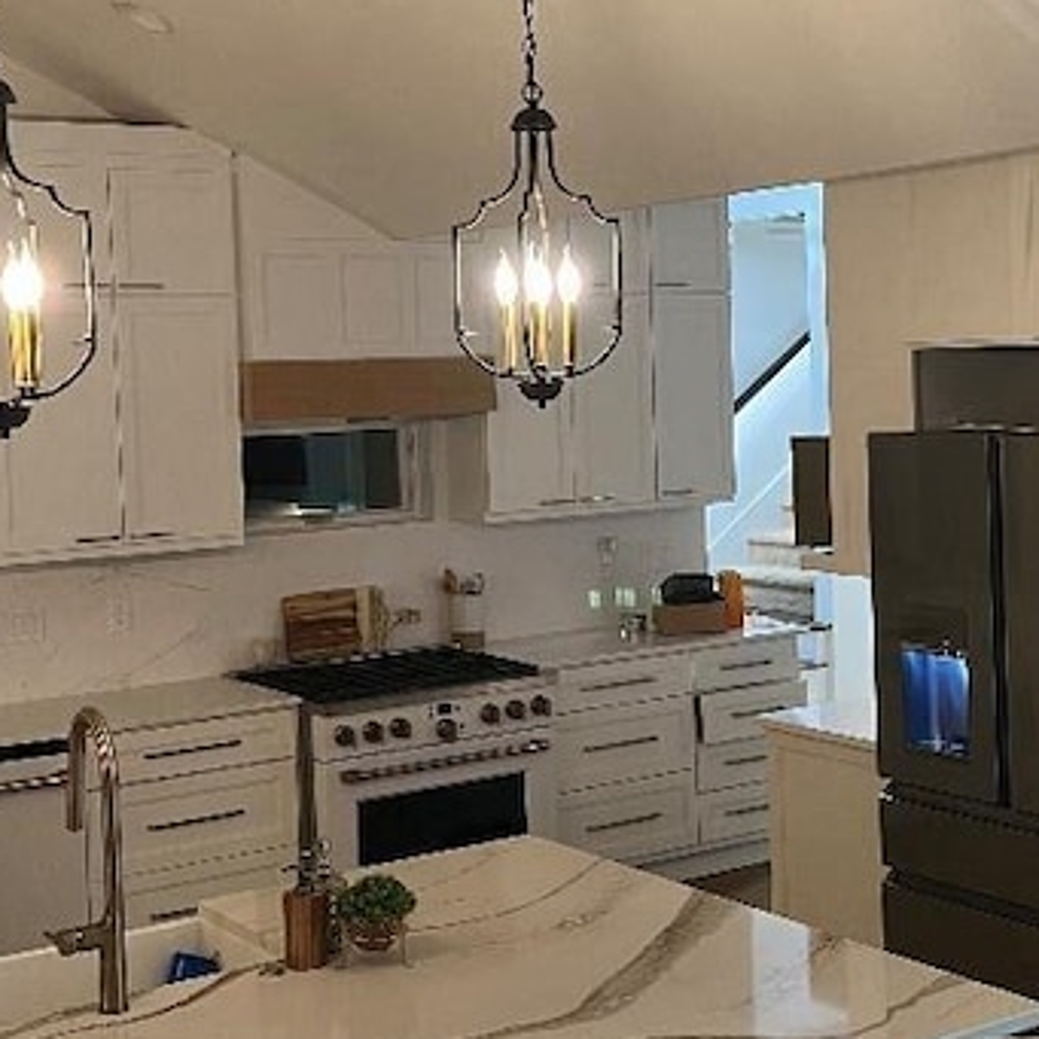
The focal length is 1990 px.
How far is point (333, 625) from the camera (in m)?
6.473
